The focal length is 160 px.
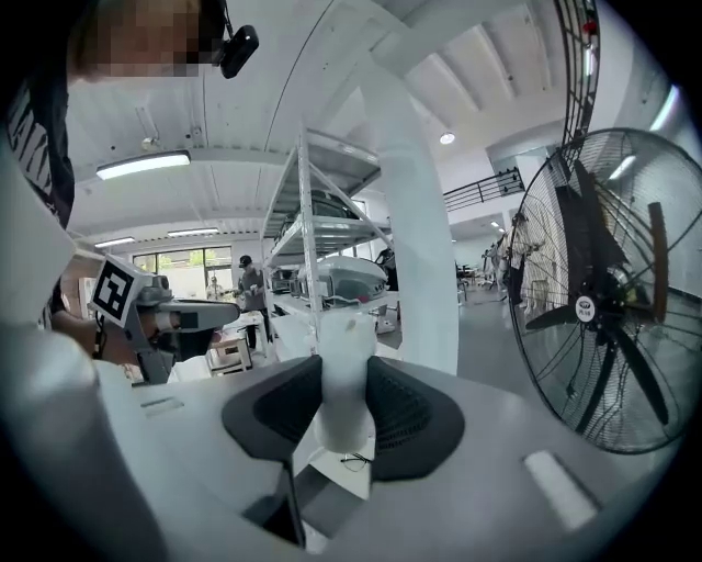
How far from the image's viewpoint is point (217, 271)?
4245 millimetres

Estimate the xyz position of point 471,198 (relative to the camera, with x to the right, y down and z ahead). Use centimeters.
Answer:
(371.4, -242.0, 412.3)

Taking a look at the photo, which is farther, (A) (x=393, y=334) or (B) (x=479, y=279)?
(B) (x=479, y=279)

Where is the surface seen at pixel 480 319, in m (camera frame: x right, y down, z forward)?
(1.957, 0.639, 2.053)

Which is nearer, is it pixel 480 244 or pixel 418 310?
pixel 418 310

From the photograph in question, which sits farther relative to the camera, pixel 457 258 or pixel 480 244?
pixel 457 258

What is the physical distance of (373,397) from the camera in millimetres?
95

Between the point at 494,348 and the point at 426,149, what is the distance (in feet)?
6.250

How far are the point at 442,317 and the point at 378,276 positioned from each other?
37.0 centimetres

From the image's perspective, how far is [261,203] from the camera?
3058 millimetres

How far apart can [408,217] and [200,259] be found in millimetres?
5903

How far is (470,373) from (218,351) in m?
2.739

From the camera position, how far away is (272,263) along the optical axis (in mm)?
1829

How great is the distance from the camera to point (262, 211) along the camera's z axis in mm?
3336

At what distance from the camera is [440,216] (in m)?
0.719

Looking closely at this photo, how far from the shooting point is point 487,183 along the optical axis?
141.57 inches

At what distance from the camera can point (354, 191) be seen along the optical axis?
3.926 ft

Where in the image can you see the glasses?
(354, 462)
